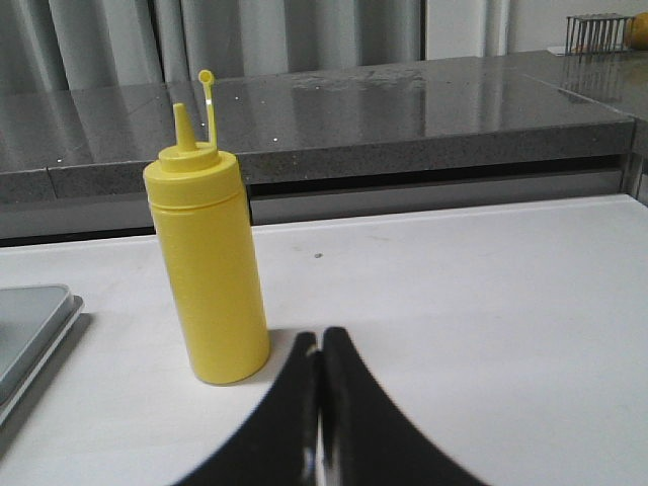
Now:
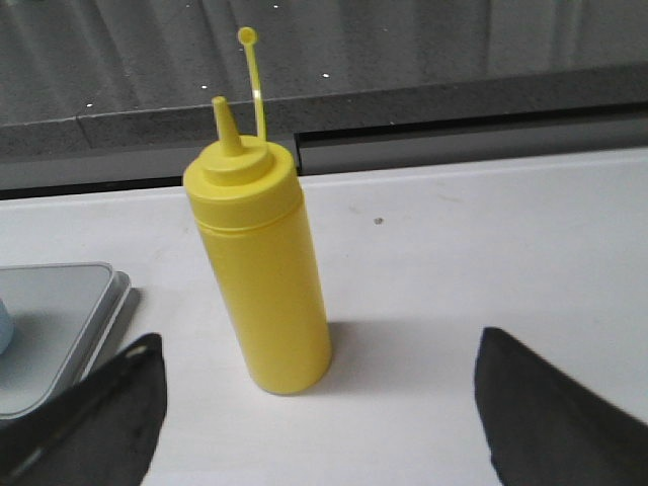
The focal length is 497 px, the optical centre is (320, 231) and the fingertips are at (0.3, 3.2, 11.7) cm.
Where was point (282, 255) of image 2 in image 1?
[224, 235]
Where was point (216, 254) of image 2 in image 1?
[166, 233]
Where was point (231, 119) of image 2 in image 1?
[187, 123]
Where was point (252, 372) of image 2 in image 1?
[194, 363]
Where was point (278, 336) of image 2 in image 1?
[219, 319]
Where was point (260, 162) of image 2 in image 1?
[209, 155]
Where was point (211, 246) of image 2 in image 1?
[162, 226]
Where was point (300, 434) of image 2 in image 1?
[236, 413]
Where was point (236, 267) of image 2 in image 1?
[184, 245]
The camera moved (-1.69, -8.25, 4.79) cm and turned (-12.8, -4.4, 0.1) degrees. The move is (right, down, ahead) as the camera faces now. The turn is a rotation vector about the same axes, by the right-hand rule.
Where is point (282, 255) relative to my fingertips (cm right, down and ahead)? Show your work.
Same point in image 1: (224, 235)
Lens distortion: small
Corrected for the turn = (224, 235) rotated by (12.8, 4.4, -0.1) degrees = (261, 123)
Shift in y = 123 − 255 = -132 px
Pixels from centre = 123 − 231 = -108 px
Depth = (focal length × move down − pixels from centre × move ahead) ÷ shift = (497 × (-8.25) − (-108) × 4.79) ÷ (-132) = (-4100.25 − (-517.32)) ÷ (-132) = -3582.93 ÷ (-132) = 27.1 cm
Right of the camera = (x − centre x) × depth ÷ focal length = (282 − 320) × 27.1 ÷ 497 = -2.1 cm
Down from the camera = (y − centre y) × depth ÷ focal length = (255 − 231) × 27.1 ÷ 497 = 1.3 cm
Offset = (right, down, depth) − fingertips = (-2.1, 1.3, 27.1) − (0.3, 3.2, 11.7) = (-2.4, -1.9, 15.4) cm
Is that point where the fingertips would close? no
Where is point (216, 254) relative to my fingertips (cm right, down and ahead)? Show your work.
Same point in image 1: (166, 233)
Lens distortion: small
Corrected for the turn = (166, 233) rotated by (12.8, 4.4, -0.1) degrees = (204, 122)
Shift in y = 122 − 254 = -132 px
Pixels from centre = 122 − 231 = -109 px
Depth = (focal length × move down − pixels from centre × move ahead) ÷ shift = (497 × (-8.25) − (-109) × 4.79) ÷ (-132) = (-4100.25 − (-522.11)) ÷ (-132) = -3578.14 ÷ (-132) = 27.1 cm
Right of the camera = (x − centre x) × depth ÷ focal length = (216 − 320) × 27.1 ÷ 497 = -5.7 cm
Down from the camera = (y − centre y) × depth ÷ focal length = (254 − 231) × 27.1 ÷ 497 = 1.3 cm
Offset = (right, down, depth) − fingertips = (-5.7, 1.3, 27.1) − (0.3, 3.2, 11.7) = (-6.0, -1.9, 15.4) cm
Is that point where the fingertips would close? no
